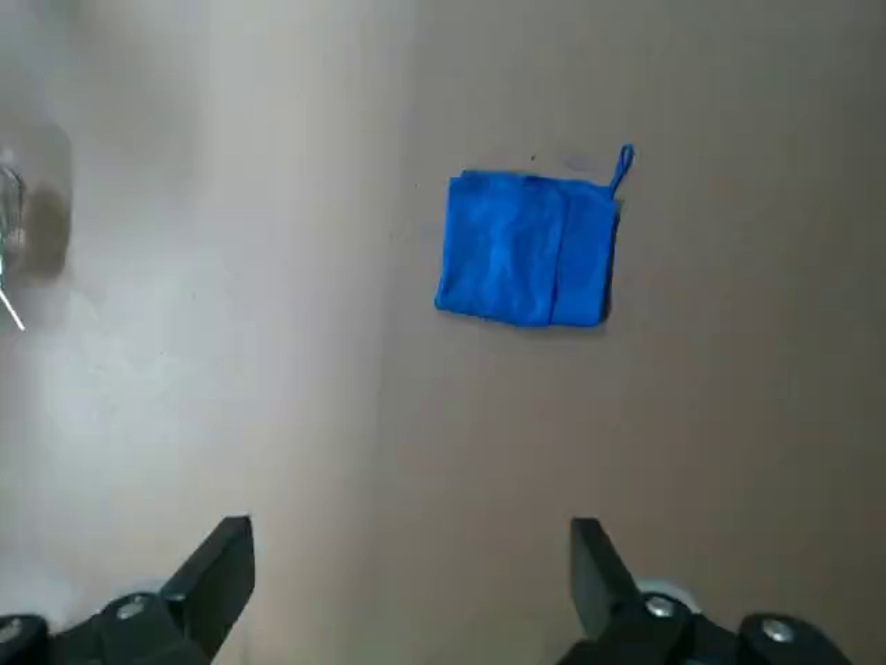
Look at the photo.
how much distance between gripper fingers and the blue dishcloth at (530,238)
I need it in m. Reply in plain English.

Distance from the fingertips to the blue dishcloth at (530,238): 0.434 meters.

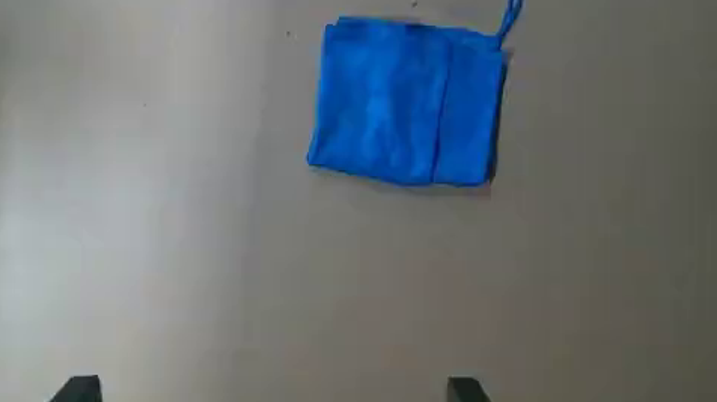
how much distance between gripper fingers and the blue dishcloth at (407,109)
I need it in m. Reply in plain English.

Distance from the fingertips to the blue dishcloth at (407,109): 0.432 meters.

